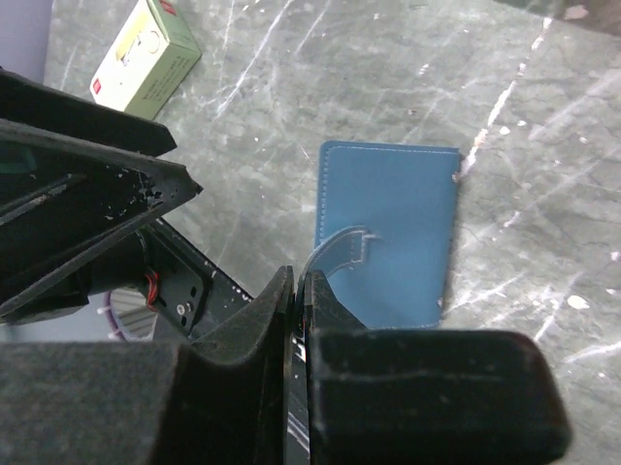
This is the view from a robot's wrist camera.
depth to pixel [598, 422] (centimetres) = 19
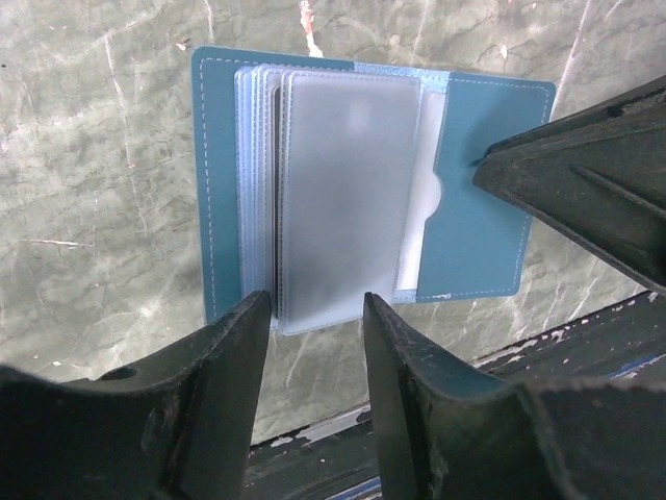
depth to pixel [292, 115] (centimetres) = 13
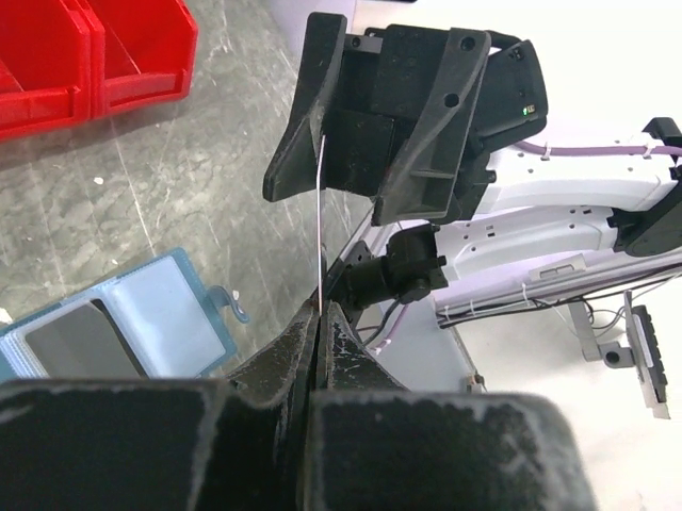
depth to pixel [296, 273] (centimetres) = 52
